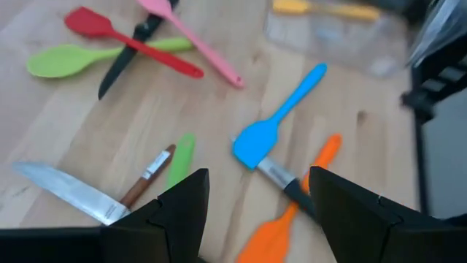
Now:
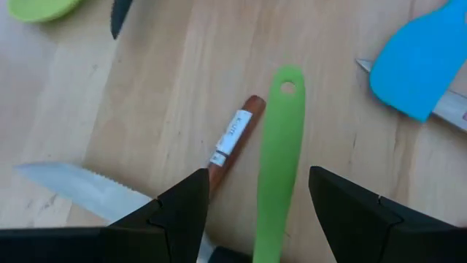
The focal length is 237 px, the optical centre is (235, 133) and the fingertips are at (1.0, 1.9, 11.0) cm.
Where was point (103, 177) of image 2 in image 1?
[73, 176]
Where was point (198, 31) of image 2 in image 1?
[150, 103]
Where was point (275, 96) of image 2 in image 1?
[181, 146]
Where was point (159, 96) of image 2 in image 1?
[117, 135]
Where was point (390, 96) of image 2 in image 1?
[242, 155]
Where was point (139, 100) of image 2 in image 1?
[103, 136]
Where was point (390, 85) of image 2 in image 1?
[241, 150]
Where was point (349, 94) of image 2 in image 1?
[222, 151]
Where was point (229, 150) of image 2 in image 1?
[153, 171]
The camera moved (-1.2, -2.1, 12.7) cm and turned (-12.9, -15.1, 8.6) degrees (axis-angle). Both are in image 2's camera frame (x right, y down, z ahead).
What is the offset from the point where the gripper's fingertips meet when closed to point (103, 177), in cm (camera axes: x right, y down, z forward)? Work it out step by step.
In image 1: (73, 176)
Lens distortion: small
Corrected for the turn = (73, 176) rotated by (12.9, 15.1, -8.6) degrees = (158, 136)
Shift in x = 158 − 103 = 55 px
Pixels from centre = 158 − 235 = -77 px
Depth = (focal length × move right − pixels from centre × move ahead) ÷ shift = (237 × (-1.2) − (-77) × 12.7) ÷ 55 = (-284.4 − (-977.9)) ÷ 55 = 693.5 ÷ 55 = 12.6 cm
Right of the camera = (x − centre x) × depth ÷ focal length = (103 − 235) × 12.6 ÷ 237 = -7.0 cm
Down from the camera = (y − centre y) × depth ÷ focal length = (177 − 133) × 12.6 ÷ 237 = 2.3 cm
From the fingertips = (right, down, depth) − fingertips = (-7.0, 2.3, 12.6) − (1.0, 1.9, 11.0) = (-8.0, 0.4, 1.6) cm
Between the fingers? no
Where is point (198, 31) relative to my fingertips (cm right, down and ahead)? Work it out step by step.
In image 1: (150, 103)
Lens distortion: small
Corrected for the turn = (150, 103) rotated by (12.9, 15.1, -8.6) degrees = (206, 58)
Shift in y = 58 − 31 = 27 px
Pixels from centre = 58 − 133 = -75 px
Depth = (focal length × move down − pixels from centre × move ahead) ÷ shift = (237 × (-2.1) − (-75) × 12.7) ÷ 27 = (-497.7 − (-952.5)) ÷ 27 = 454.8 ÷ 27 = 16.8 cm
Right of the camera = (x − centre x) × depth ÷ focal length = (198 − 235) × 16.8 ÷ 237 = -2.6 cm
Down from the camera = (y − centre y) × depth ÷ focal length = (31 − 133) × 16.8 ÷ 237 = -7.2 cm
From the fingertips = (right, down, depth) − fingertips = (-2.6, -7.2, 16.8) − (1.0, 1.9, 11.0) = (-3.6, -9.1, 5.8) cm
Between the fingers? no
